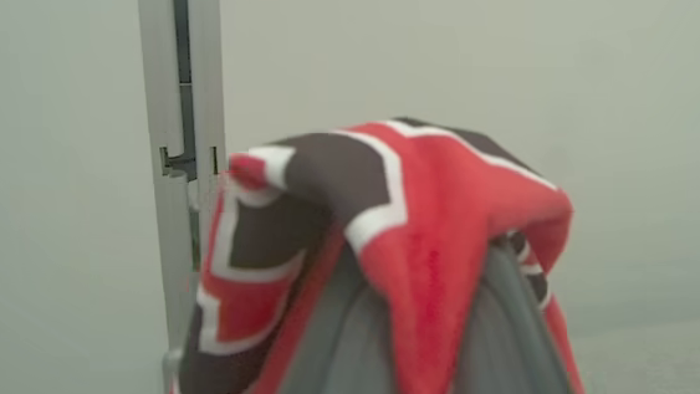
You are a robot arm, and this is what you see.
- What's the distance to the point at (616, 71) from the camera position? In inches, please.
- 31.8 in
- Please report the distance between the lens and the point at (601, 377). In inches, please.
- 20.4 in
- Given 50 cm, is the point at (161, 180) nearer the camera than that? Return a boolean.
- false
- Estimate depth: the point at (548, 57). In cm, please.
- 78.2 cm
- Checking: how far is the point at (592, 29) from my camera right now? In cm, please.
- 77.8 cm
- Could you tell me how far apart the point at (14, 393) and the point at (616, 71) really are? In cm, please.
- 88.0 cm
